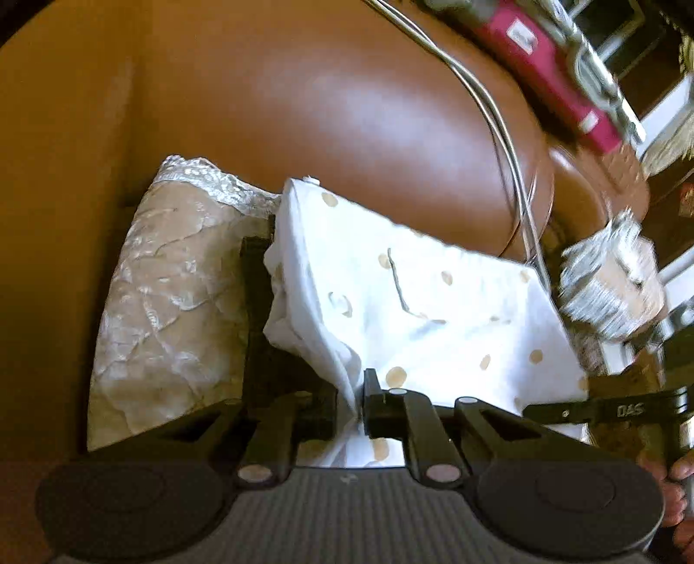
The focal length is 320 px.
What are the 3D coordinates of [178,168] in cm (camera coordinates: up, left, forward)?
(9.1, 12.0, 18.8)

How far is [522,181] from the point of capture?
1.099 ft

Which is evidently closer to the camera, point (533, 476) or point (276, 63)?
point (533, 476)

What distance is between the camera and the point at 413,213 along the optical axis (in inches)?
11.38

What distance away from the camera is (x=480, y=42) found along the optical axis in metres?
0.308

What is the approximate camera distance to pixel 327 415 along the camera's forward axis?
9.7 cm

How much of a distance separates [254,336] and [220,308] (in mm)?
33

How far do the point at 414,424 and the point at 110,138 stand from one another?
0.224 m

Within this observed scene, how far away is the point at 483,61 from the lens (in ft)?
0.986

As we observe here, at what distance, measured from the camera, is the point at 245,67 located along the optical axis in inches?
7.22

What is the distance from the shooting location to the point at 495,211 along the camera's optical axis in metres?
0.324

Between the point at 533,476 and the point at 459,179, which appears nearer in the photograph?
the point at 533,476

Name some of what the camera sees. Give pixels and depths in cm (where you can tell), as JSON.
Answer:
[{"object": "white polka-dot garment", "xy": [434, 312]}, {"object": "shiny beige cushion", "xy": [174, 295], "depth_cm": 15.7}]

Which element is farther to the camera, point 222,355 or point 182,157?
point 182,157

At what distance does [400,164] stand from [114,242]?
0.767ft

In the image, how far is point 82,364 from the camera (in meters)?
0.116

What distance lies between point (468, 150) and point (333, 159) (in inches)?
5.66

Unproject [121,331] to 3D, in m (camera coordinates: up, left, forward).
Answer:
(-0.016, 0.114, 0.130)
